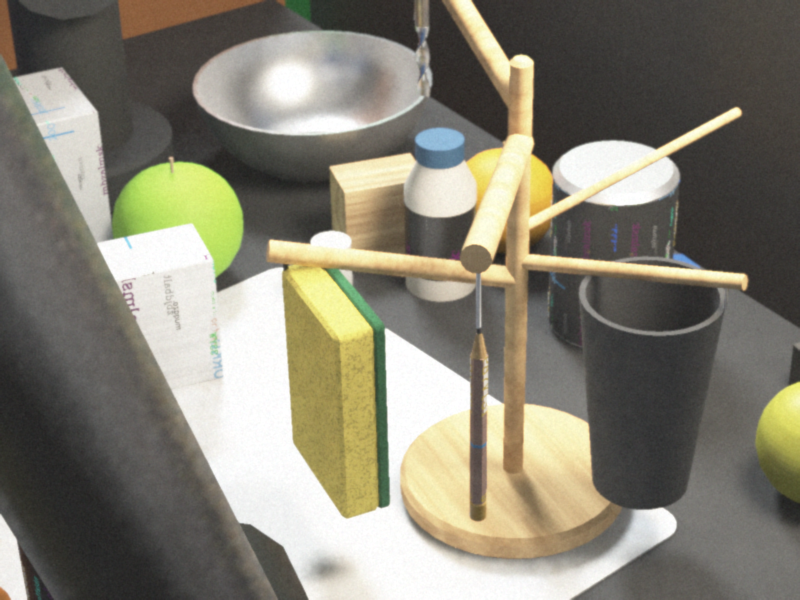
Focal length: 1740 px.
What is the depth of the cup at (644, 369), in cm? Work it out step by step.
Real size ≈ 11.3 cm
Edges: (631, 508), (653, 282)
Size in the image = √((653 − 631)² + (508 − 282)²) = 227 px
Distance = focal length × real size / size in the image = 1740 × 11.3 / 227 = 86.6 cm
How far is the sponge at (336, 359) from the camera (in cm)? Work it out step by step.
Real size ≈ 12.3 cm
Edges: (331, 268), (347, 518)
Size in the image = √((347 − 331)² + (518 − 268)²) = 251 px
Distance = focal length × real size / size in the image = 1740 × 12.3 / 251 = 85.3 cm
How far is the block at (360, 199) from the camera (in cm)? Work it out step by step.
Real size ≈ 4.9 cm
Edges: (331, 196), (403, 204)
Size in the image = √((403 − 331)² + (204 − 196)²) = 72 px
Distance = focal length × real size / size in the image = 1740 × 4.9 / 72 = 118.4 cm
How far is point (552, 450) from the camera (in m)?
0.947
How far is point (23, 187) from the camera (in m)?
0.489
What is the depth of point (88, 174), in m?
1.075
